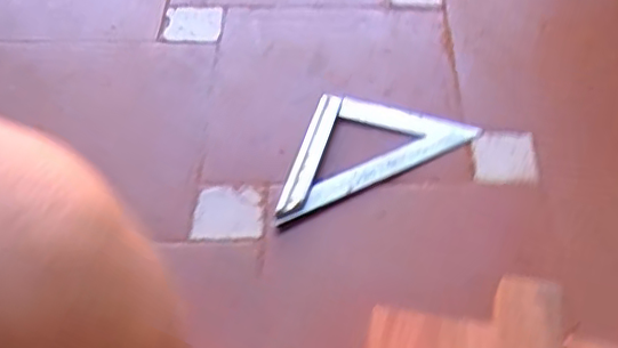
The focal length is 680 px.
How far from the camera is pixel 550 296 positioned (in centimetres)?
55.4

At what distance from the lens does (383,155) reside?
29.21 inches

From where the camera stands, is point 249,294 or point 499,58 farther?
point 499,58

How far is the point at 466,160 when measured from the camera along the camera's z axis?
75.2cm

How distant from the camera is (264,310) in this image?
0.69 metres

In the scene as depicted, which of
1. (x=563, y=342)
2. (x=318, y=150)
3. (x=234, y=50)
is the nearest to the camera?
(x=563, y=342)

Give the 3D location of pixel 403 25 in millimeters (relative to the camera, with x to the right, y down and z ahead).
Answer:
(124, -194, 883)

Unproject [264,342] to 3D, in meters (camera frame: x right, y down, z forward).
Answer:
(-0.042, 0.164, 0.677)

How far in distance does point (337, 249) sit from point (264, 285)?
0.08 m

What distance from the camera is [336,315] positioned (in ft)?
2.23

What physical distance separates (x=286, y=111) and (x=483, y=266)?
28.8 cm

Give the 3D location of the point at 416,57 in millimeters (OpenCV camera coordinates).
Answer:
(136, -148, 856)

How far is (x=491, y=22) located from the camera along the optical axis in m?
0.91

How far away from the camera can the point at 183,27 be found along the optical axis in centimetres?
87.3

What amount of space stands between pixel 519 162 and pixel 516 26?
0.25 m

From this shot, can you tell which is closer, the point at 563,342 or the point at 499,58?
the point at 563,342

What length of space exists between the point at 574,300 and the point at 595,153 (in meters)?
0.21

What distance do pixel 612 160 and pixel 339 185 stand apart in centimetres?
33.3

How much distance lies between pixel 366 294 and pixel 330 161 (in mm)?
151

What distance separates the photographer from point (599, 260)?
691 mm

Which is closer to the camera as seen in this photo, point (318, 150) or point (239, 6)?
point (318, 150)

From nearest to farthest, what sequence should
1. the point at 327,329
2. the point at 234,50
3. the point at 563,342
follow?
the point at 563,342, the point at 327,329, the point at 234,50

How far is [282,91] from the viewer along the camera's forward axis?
0.81m
